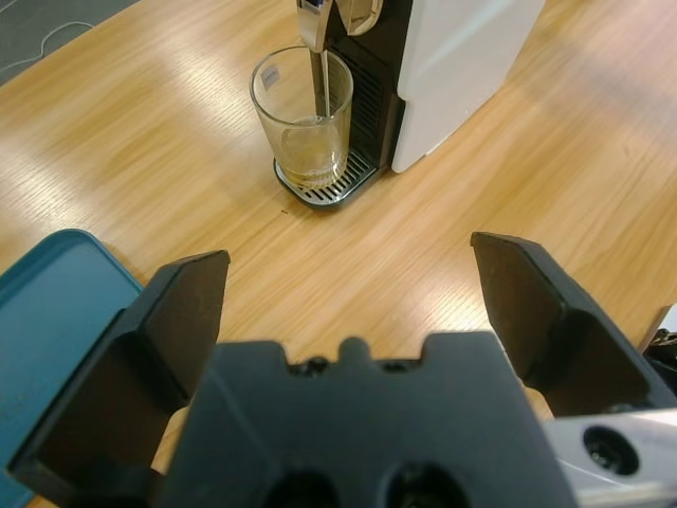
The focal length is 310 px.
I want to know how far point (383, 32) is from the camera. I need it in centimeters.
18.4 cm.
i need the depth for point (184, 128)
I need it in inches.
13.4 in.
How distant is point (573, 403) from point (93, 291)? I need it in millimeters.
349 mm.
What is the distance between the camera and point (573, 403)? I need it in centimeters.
7.5 cm.
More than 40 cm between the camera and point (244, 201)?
No.
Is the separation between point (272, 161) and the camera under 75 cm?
Yes.
